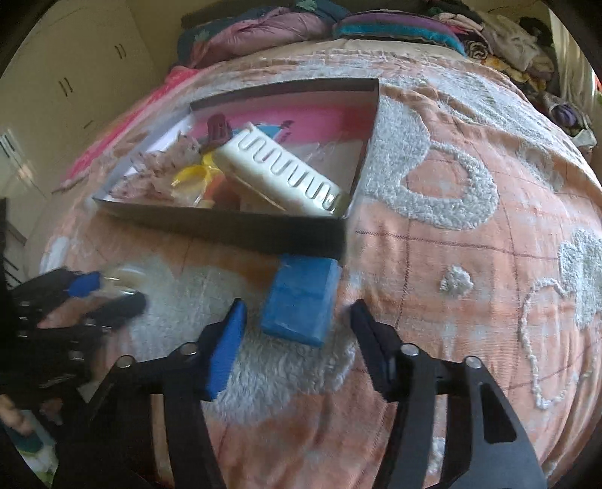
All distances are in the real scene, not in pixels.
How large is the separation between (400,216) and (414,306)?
59 mm

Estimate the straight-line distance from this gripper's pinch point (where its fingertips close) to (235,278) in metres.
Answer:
0.047

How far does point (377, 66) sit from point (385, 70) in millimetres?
37

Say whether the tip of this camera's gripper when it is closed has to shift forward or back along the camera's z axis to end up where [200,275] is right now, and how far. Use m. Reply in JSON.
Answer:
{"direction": "forward", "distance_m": 0.021}

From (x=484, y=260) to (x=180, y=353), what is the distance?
0.161 m

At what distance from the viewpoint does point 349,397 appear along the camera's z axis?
9.2cm

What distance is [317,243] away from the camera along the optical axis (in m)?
0.112

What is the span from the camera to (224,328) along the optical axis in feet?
0.297

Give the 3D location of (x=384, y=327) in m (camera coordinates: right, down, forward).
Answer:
(0.036, 0.034, 0.089)

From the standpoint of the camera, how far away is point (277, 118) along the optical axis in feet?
0.806

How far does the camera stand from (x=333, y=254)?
116mm

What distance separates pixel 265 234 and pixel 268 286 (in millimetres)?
33

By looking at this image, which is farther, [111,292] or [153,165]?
[153,165]

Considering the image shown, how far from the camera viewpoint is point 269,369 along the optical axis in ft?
0.359

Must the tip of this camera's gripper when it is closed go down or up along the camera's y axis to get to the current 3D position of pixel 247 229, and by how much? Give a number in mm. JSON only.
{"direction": "up", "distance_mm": 46}

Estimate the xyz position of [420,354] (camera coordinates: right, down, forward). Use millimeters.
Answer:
(44, 39, 69)

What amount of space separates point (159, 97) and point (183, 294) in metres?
0.936

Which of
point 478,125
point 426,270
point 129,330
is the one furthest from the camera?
point 478,125

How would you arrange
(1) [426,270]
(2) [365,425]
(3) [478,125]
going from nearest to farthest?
1. (2) [365,425]
2. (1) [426,270]
3. (3) [478,125]

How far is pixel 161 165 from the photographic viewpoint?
20.1cm

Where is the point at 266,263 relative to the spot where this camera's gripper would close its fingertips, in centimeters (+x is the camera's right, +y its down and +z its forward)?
(-2.2, -2.6, 1.5)

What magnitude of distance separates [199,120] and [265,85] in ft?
0.445

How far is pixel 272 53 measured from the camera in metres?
0.731

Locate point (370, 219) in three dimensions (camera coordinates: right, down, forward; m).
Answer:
(0.045, -0.018, 0.141)

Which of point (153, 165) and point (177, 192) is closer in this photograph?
point (177, 192)

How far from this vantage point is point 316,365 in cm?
10.6
